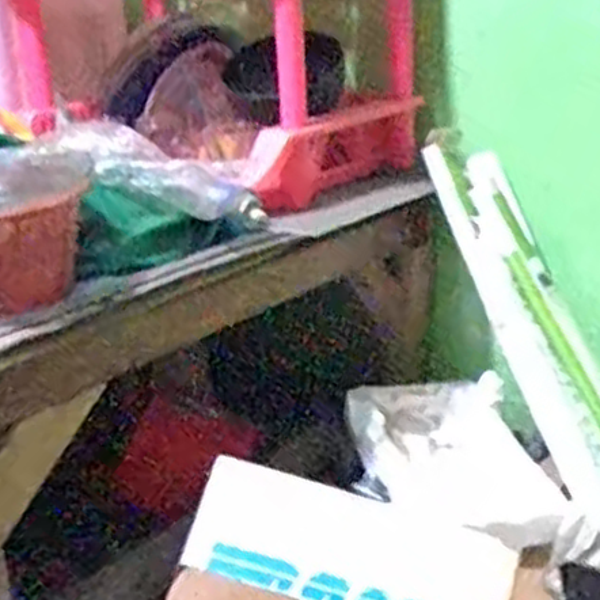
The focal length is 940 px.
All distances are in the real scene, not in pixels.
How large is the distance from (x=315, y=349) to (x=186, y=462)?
0.629 ft

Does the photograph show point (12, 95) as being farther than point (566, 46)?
Yes

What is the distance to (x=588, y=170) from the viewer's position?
1107 millimetres

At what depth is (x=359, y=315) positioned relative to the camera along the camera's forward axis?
1.081 m

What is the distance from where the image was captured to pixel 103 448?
2.845ft

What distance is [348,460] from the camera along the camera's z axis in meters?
1.136

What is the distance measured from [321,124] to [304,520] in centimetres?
44.7

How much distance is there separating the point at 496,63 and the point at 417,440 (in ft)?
1.534

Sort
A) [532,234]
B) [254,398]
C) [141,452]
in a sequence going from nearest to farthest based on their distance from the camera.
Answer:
[141,452]
[254,398]
[532,234]

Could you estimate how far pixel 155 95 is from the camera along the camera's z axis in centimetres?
114.9

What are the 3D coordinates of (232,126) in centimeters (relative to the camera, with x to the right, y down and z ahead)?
(-8.2, -21.2, 115.1)

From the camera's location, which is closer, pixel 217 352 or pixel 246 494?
pixel 246 494

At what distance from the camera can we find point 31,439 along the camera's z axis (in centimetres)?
77.3

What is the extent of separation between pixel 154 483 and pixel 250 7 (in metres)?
0.668

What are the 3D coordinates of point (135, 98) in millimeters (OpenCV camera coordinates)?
(-199, -244, 1140)

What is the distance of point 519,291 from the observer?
1.075m

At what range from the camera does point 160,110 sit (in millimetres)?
1153

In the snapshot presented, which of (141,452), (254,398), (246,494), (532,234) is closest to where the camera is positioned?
(246,494)

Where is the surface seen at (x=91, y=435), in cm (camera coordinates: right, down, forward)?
(-18.4, 11.9, 84.6)

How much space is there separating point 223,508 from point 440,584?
190 mm

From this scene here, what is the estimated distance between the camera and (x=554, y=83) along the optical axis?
1101mm

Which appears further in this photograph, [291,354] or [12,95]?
[12,95]

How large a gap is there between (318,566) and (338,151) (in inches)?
19.53
